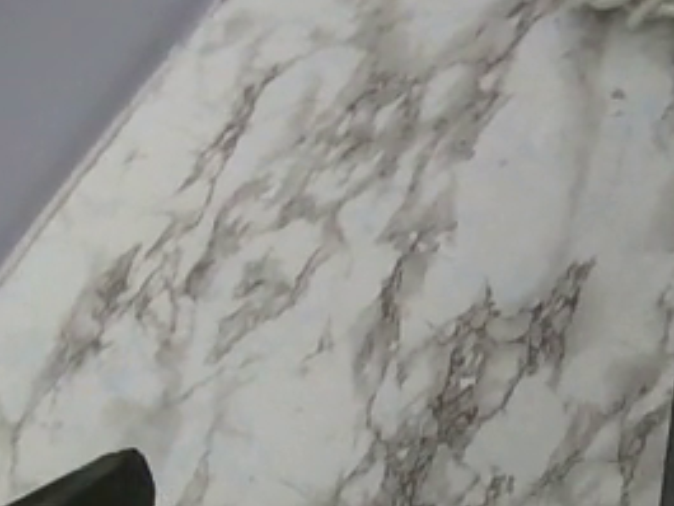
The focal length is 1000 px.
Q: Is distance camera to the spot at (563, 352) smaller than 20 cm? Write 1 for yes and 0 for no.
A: 0
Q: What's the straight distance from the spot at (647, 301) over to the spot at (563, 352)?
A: 5.0 cm
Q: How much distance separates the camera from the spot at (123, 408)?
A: 58.4 cm
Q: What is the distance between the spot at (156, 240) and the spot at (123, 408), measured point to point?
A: 10.7 cm
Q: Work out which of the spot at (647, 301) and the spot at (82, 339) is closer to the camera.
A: The spot at (647, 301)
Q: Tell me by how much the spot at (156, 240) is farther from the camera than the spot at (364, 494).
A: 12.8 cm
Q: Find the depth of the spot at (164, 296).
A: 60.9 cm
